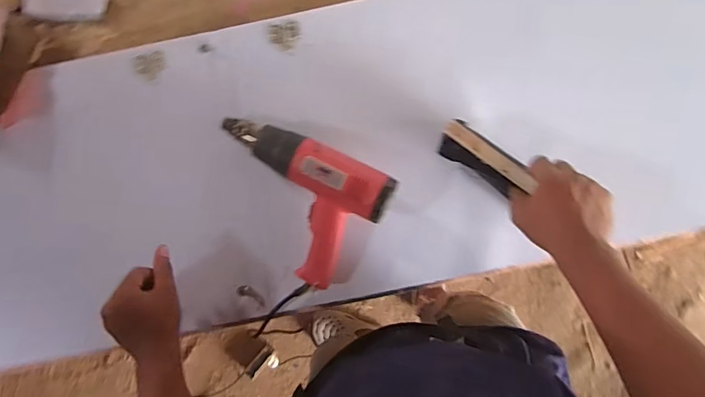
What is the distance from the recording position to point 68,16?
73.8 cm

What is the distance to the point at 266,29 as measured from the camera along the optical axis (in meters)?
0.690

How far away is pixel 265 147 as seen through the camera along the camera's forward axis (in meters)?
0.622

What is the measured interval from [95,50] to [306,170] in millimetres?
459

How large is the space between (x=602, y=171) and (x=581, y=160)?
0.059m

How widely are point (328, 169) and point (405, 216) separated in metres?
0.154

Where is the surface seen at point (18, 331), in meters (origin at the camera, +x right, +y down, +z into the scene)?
(-0.677, 0.267, 0.854)

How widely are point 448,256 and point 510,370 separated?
0.222 meters

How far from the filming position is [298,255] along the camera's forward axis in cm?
63.3

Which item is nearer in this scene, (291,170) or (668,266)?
(291,170)

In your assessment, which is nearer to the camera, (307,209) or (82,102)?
(307,209)

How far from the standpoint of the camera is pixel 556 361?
0.628 meters

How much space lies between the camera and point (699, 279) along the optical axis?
1.526 metres

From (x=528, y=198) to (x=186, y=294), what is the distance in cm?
52.7

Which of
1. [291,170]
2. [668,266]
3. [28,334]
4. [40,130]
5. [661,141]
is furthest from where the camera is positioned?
[668,266]

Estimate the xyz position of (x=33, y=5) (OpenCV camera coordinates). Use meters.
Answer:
(-0.565, -0.341, 0.711)

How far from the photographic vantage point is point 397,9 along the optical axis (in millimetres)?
661

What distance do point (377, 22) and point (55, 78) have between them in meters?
0.541

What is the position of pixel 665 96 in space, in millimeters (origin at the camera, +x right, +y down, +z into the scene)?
(722, -239, 1034)

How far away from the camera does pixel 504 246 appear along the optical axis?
654mm

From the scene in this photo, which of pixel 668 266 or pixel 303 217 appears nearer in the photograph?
pixel 303 217

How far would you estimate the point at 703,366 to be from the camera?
1.355 feet

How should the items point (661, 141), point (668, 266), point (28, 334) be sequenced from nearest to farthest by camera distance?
point (28, 334), point (661, 141), point (668, 266)
